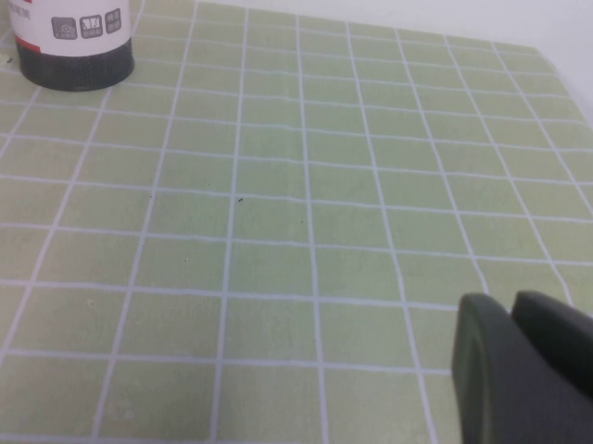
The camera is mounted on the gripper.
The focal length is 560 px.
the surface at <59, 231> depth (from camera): 0.318 metres
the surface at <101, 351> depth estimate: 0.262 metres
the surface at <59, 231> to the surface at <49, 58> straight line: 0.162 metres
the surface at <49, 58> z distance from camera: 0.410 metres
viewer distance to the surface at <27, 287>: 0.286 metres
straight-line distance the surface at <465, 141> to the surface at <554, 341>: 0.378 metres
